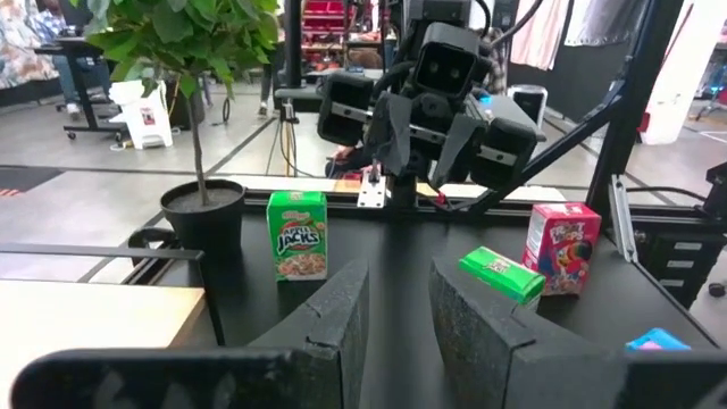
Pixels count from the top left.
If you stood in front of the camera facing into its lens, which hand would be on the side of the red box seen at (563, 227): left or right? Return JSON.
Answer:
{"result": "left"}
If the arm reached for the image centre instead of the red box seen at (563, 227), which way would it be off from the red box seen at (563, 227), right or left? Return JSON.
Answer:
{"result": "left"}
